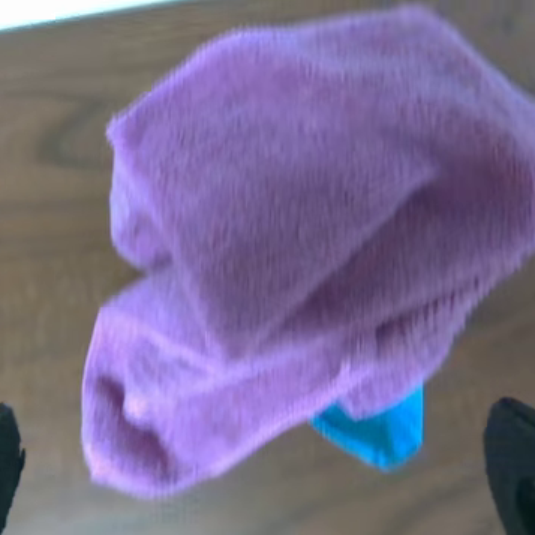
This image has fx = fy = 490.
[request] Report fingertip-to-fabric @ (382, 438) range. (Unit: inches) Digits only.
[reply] 5.8
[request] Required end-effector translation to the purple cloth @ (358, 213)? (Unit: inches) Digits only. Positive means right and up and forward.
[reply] [1.6, 0.6, 3.7]
